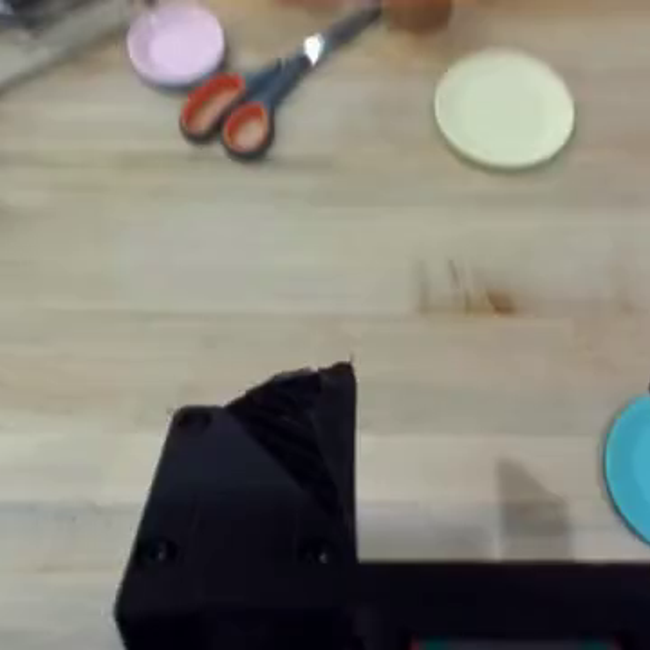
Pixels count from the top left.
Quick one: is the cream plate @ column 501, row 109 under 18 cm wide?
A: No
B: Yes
B
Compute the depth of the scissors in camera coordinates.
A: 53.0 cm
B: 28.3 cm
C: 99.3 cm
A
